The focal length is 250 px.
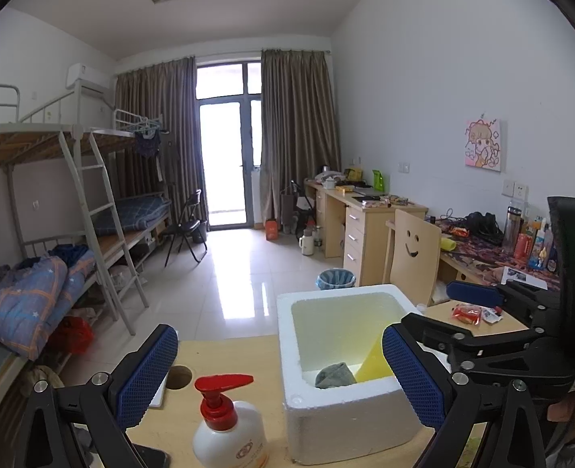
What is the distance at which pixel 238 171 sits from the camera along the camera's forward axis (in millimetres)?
3595

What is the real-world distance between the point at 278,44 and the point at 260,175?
2.128 meters

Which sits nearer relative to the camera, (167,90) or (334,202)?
(334,202)

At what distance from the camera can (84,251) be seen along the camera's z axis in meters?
1.276

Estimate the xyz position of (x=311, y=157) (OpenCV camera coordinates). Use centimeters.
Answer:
(34.8, -111.4, 348.2)

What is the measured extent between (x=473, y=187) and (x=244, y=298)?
1.866m

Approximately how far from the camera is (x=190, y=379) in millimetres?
348

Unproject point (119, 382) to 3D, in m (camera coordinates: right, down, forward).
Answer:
(-0.056, 0.049, 0.057)

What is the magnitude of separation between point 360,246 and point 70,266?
2000mm

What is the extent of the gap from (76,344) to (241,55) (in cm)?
393.0

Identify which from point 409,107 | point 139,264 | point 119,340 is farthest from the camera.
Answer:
point 139,264

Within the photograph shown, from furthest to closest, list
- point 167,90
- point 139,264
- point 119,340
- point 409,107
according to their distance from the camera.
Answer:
point 167,90
point 139,264
point 409,107
point 119,340

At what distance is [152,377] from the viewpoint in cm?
7.4

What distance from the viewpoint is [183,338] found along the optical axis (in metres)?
1.438

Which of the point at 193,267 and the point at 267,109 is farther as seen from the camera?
the point at 267,109

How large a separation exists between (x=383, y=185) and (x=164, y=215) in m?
2.734

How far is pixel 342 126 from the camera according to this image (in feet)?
10.646

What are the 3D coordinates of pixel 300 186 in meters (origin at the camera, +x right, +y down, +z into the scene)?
(0.192, -0.689, 3.521)

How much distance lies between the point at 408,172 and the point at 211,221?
2873 mm

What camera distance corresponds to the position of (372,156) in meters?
2.546

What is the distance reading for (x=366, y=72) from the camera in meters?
2.281

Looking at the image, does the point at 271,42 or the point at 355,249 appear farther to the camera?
the point at 271,42

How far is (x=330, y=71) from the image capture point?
3.190 meters
